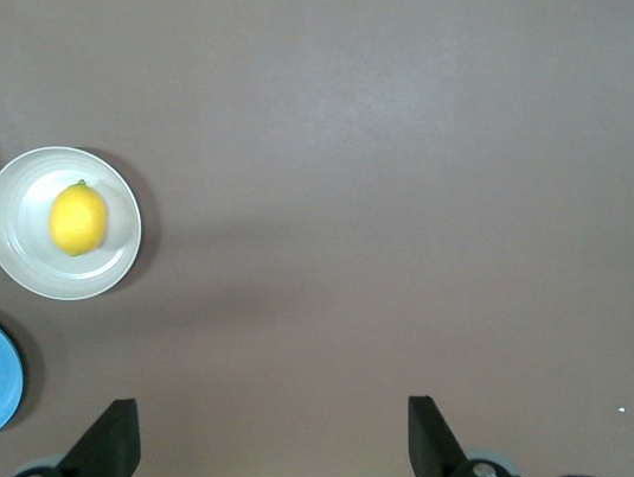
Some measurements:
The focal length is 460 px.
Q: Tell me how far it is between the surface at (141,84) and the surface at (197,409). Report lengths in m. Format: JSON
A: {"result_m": 0.450}
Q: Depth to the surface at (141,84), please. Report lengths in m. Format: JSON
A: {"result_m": 0.570}
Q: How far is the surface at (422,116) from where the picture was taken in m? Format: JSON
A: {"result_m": 0.596}
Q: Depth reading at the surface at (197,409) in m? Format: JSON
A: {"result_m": 0.652}
